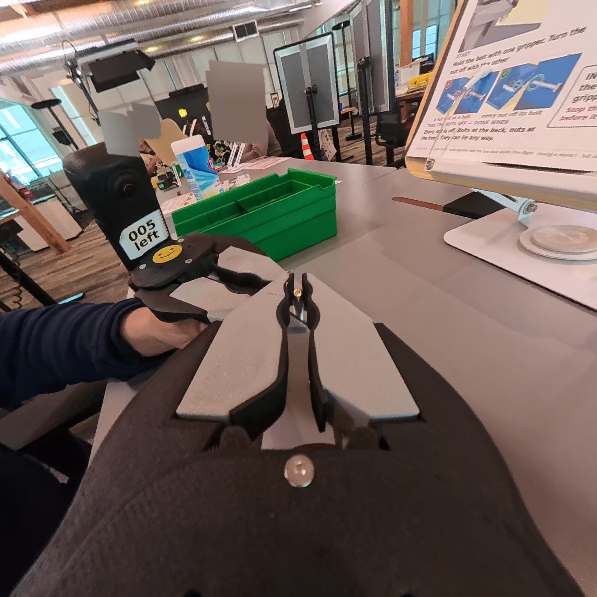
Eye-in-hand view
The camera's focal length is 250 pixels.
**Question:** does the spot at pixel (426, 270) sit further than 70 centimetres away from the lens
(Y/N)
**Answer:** N

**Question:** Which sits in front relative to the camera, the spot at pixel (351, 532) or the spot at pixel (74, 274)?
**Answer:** The spot at pixel (351, 532)

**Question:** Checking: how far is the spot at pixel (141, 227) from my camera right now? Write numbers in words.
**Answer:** Twenty centimetres

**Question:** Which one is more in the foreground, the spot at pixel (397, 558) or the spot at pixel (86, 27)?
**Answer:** The spot at pixel (397, 558)

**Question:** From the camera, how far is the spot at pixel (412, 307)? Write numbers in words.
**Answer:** Twenty-nine centimetres

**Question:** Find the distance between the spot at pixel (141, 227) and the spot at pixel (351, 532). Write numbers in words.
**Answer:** Twenty-three centimetres

